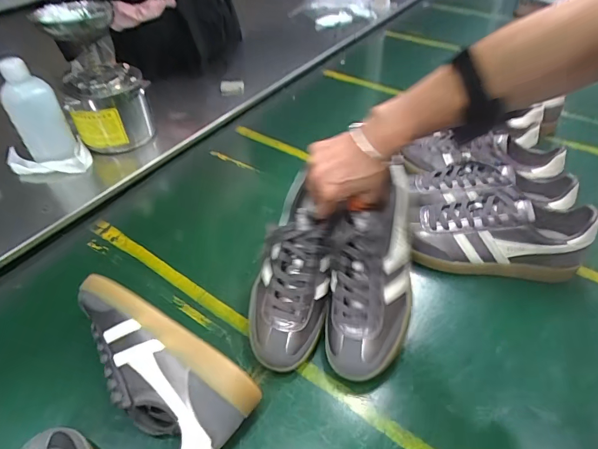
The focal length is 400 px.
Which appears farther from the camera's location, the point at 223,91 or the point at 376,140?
the point at 223,91

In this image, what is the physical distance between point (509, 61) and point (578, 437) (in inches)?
14.90

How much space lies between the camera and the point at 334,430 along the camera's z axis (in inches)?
16.72

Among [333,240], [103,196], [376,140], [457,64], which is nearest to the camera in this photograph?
[457,64]

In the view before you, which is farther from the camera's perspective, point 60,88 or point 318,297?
point 60,88

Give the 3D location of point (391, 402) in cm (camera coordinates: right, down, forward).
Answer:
(10.2, 19.5, 44.0)

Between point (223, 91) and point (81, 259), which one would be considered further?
point (223, 91)

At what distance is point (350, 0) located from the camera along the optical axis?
1583 mm

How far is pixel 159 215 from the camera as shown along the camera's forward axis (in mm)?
1036

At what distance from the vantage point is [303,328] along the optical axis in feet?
1.478

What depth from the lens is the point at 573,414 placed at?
42.5cm

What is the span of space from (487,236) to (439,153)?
21.7cm

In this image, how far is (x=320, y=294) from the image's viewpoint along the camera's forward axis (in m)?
0.465

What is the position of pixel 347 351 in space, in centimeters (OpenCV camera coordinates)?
(5.3, 13.9, 44.1)

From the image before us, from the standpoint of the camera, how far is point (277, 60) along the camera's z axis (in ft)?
4.038

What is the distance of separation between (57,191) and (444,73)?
716mm

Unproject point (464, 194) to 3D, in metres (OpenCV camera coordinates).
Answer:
(0.245, -0.045, 0.597)

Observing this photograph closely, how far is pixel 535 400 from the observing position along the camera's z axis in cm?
43.9

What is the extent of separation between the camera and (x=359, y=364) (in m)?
0.445

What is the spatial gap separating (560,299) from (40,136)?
85.8cm

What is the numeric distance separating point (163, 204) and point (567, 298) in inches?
33.75

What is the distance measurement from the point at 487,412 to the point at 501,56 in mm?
355

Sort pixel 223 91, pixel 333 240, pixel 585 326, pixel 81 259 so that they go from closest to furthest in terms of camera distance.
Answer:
pixel 333 240
pixel 585 326
pixel 81 259
pixel 223 91
